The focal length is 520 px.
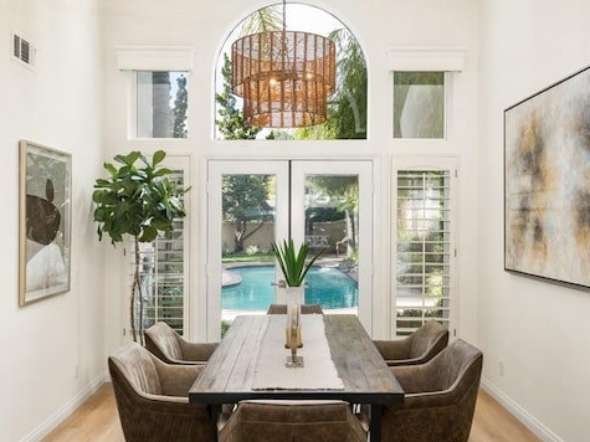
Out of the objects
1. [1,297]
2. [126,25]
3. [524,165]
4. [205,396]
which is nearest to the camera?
[205,396]

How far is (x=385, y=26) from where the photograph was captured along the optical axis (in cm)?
484

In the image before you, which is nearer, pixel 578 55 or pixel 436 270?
pixel 578 55

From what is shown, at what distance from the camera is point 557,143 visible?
129 inches

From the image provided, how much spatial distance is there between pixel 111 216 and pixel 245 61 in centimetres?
186

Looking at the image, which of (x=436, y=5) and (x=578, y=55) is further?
(x=436, y=5)

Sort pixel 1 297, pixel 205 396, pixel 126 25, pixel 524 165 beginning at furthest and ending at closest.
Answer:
1. pixel 126 25
2. pixel 524 165
3. pixel 1 297
4. pixel 205 396

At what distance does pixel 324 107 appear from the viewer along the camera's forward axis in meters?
3.24

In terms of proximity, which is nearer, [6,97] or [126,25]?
[6,97]

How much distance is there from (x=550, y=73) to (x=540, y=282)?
4.57 feet

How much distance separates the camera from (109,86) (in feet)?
15.8

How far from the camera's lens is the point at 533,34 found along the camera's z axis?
3688mm

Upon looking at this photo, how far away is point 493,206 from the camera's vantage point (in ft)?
14.4

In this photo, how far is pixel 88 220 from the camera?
436cm

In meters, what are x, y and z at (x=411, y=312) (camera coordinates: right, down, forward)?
(1.09, 0.85, 4.83)

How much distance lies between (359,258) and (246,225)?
1.11m

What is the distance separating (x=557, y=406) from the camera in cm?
333

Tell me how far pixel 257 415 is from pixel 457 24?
417cm

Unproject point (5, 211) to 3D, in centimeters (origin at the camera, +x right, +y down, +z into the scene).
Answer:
(-172, -6, 308)

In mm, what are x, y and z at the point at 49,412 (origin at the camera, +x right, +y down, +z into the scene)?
(-1735, 1353, 3646)

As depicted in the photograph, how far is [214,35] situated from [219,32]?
52 mm

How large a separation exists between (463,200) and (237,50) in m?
2.69

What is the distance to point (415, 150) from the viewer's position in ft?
15.8
